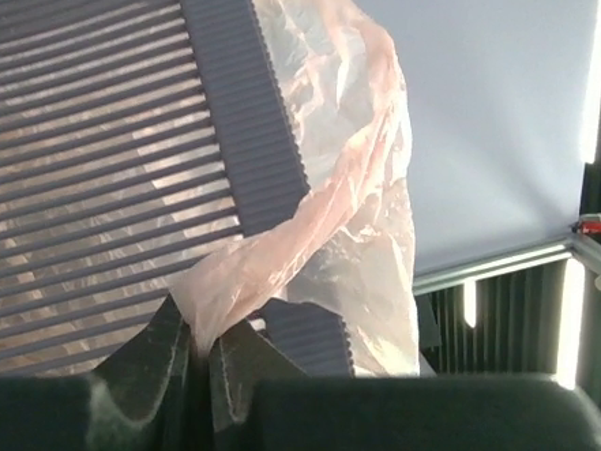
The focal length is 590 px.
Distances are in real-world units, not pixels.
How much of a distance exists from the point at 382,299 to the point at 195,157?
66 millimetres

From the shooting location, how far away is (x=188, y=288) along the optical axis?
0.385 ft

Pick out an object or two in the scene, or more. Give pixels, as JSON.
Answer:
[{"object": "bag", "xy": [340, 150]}]

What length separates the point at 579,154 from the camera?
1.081 m

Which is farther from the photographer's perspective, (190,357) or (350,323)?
(350,323)

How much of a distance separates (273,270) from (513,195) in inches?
40.86

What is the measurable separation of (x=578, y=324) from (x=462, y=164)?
268.1 cm

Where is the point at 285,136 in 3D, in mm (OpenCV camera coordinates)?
(-5, -24, 158)

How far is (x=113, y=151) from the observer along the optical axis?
0.526 feet

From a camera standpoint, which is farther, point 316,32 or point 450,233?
point 450,233

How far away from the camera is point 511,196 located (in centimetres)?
108.9

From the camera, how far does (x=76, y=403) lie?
3.3cm

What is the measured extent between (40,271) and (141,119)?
0.052m

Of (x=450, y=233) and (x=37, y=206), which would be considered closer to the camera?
(x=37, y=206)

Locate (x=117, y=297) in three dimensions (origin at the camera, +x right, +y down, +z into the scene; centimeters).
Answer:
(-5.0, 2.0, 15.6)

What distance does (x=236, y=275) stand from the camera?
0.383 feet

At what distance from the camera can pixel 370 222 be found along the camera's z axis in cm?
16.8

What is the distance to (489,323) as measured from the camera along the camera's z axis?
13.319 feet
